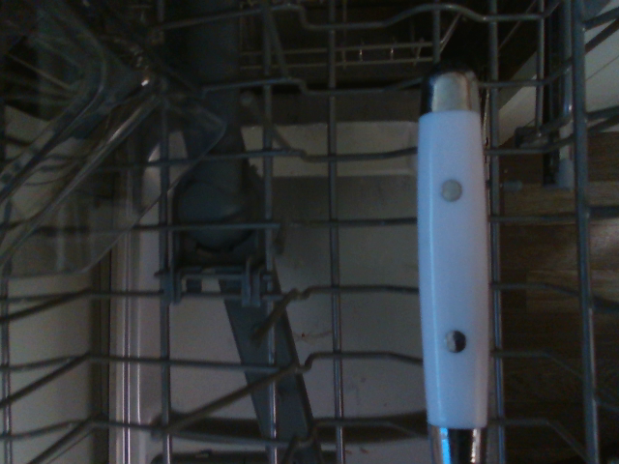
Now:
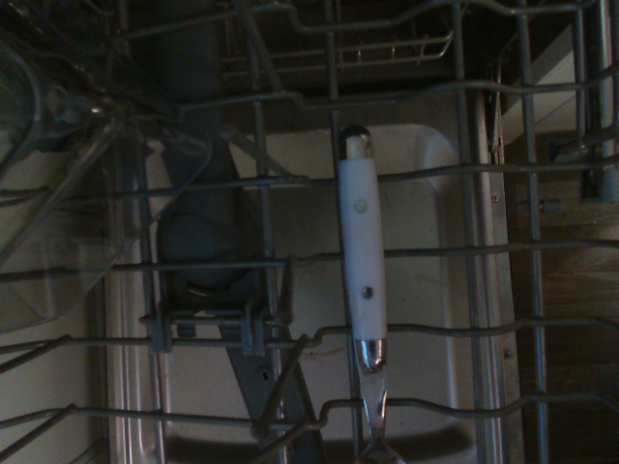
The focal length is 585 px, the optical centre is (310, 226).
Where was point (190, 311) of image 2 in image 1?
[198, 267]
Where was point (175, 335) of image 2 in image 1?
[184, 289]
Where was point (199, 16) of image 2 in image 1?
[221, 11]
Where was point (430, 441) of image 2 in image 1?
[409, 423]
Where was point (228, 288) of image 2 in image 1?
[232, 250]
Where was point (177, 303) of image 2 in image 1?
[187, 261]
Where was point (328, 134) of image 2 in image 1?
[329, 129]
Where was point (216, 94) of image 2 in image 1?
[231, 78]
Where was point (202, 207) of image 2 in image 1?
[214, 176]
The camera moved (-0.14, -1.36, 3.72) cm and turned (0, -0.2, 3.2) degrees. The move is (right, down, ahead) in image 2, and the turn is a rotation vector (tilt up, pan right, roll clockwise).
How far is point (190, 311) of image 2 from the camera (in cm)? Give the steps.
In image 1: (198, 267)
Lens distortion: small
With the camera's turn undone = (198, 267) rotated by (0, 0.2, -3.2) degrees = (203, 273)
Parallax in y = 273 - 311 = -38 px
Pixels from centre = 273 - 226 = 47 px
Depth = (focal length * move down - pixels from centre * move ahead) / parallax = (585 * (-1.36) - 47 * 3.72) / (-38) = (-795.6 - 174.84) / (-38) = -970.44 / (-38) = 25.5 cm
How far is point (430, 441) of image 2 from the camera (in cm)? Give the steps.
In image 1: (409, 423)
Lens distortion: small
With the camera's turn undone = (409, 423) rotated by (0, 0.2, -3.2) degrees = (422, 417)
Parallax in y = 417 - 441 = -24 px
Pixels from centre = 417 - 226 = 191 px
Depth = (focal length * move down - pixels from centre * move ahead) / parallax = (585 * (-1.36) - 191 * 3.72) / (-24) = (-795.6 - 710.52) / (-24) = -1506.12 / (-24) = 62.8 cm
